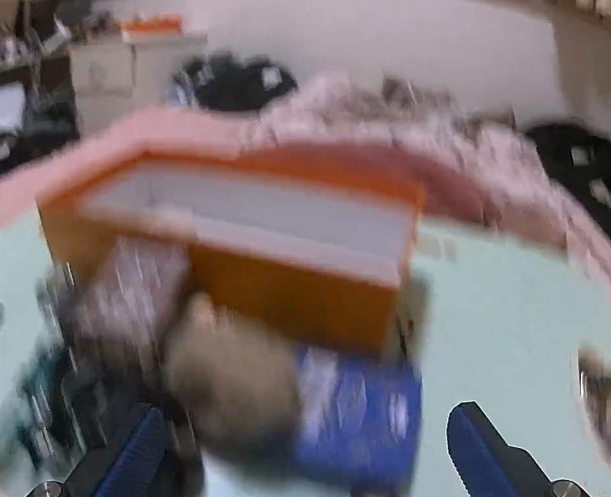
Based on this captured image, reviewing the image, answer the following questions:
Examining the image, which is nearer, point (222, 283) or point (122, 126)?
point (222, 283)

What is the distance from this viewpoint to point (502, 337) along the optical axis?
0.237 m

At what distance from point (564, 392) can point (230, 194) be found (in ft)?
0.924

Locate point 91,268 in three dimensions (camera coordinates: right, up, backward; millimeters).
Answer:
(-137, -10, -232)

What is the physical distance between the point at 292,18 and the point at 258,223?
1291 mm

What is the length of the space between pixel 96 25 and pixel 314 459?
2.019 m

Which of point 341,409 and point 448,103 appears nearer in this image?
point 341,409

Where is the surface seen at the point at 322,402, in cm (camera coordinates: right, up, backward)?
(0.7, -6.5, -16.0)

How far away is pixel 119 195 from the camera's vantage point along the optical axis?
0.298 metres

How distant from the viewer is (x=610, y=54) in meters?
0.912

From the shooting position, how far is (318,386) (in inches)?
6.59

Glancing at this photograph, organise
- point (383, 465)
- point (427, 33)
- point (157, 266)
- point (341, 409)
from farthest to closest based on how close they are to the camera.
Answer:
1. point (427, 33)
2. point (157, 266)
3. point (341, 409)
4. point (383, 465)

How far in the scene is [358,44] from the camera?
4.159ft

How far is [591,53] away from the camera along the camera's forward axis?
3.107ft

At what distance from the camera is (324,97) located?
46.60 inches

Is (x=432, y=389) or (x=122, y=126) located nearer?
(x=432, y=389)

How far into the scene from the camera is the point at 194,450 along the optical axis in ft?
0.483

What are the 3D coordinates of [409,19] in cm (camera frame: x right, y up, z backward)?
(34.3, 77.7, -116.5)

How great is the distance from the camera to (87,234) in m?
0.220

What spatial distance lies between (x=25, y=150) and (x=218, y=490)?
1.718 meters

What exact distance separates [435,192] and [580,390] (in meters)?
0.266

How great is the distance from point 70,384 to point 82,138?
161.9 centimetres

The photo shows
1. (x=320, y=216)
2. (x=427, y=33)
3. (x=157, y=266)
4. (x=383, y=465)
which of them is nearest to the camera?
(x=383, y=465)
